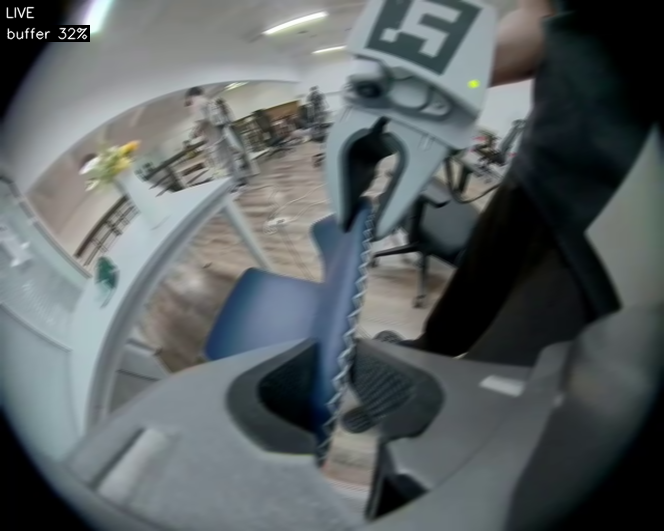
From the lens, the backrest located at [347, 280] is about 11.0 centimeters away.
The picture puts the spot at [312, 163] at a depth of 248.8 centimeters.
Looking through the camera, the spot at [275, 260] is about 123.7 centimeters away.
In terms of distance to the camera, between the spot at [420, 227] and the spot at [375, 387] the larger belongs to the spot at [420, 227].
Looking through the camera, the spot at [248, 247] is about 71.1 centimeters away.
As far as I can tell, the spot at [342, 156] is 12.1 centimeters from the camera.
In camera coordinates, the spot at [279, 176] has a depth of 234.0 centimeters.
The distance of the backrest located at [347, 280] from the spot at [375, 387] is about 6.8 centimeters.
